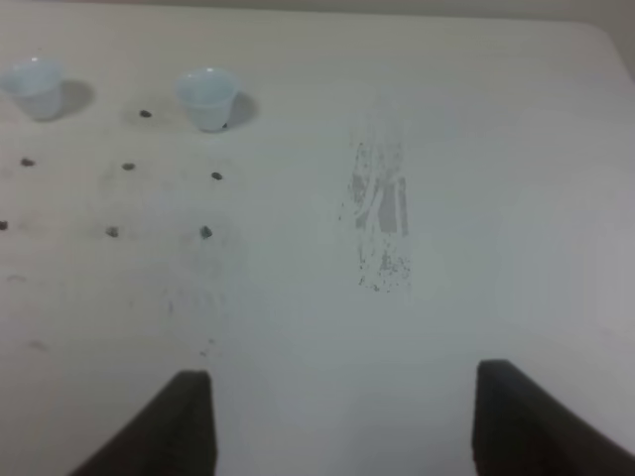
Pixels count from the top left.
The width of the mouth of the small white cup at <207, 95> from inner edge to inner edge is 0.049 metres.
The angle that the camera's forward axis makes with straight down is 40°.
